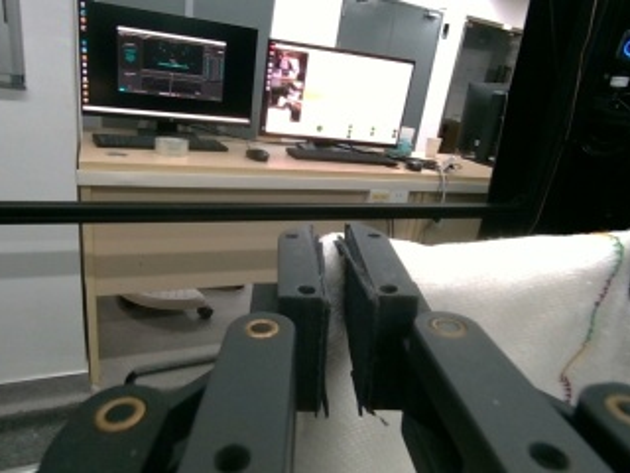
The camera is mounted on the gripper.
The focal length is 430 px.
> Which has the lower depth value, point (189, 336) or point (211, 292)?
point (189, 336)
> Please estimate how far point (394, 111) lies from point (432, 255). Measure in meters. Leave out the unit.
1.78
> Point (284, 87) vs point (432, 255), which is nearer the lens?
point (432, 255)
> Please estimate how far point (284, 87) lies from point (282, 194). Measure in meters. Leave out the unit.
0.50
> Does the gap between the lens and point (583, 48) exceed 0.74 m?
Yep.
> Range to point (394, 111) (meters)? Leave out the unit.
1.82
